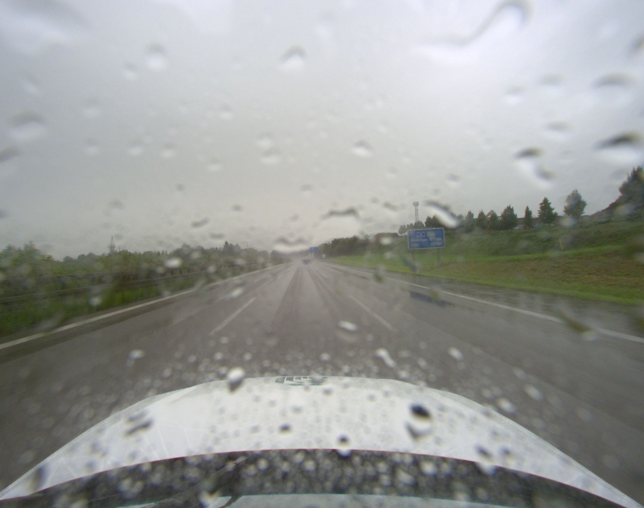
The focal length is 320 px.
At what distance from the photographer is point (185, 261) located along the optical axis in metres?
23.2

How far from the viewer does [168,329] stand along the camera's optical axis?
662 centimetres

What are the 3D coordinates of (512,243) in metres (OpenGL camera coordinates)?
(27.86, 1.57, -49.72)

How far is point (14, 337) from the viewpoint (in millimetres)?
6341

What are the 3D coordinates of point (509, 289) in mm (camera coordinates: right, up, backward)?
(8173, -1561, -14740)

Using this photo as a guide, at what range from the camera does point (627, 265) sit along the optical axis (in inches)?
583

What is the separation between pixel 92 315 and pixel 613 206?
283 ft

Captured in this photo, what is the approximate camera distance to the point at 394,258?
3245 centimetres

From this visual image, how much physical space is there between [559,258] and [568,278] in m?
3.35

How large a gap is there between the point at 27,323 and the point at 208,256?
55.2ft

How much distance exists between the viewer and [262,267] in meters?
49.4

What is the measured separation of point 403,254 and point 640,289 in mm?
19919

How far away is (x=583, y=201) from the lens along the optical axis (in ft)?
135

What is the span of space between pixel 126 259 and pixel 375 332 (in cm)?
1119

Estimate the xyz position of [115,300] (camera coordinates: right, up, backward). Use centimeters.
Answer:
(-714, -159, -1038)

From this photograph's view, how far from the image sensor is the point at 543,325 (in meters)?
6.90

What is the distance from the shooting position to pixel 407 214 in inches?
1258

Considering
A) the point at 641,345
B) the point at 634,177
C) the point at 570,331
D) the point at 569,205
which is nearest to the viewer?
the point at 641,345

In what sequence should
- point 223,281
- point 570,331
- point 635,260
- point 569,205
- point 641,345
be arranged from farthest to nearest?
1. point 569,205
2. point 223,281
3. point 635,260
4. point 570,331
5. point 641,345

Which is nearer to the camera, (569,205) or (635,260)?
(635,260)

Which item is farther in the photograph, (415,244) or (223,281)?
(415,244)

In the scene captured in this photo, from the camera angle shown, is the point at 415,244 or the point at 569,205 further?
the point at 569,205

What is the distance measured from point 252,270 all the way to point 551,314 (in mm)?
34147
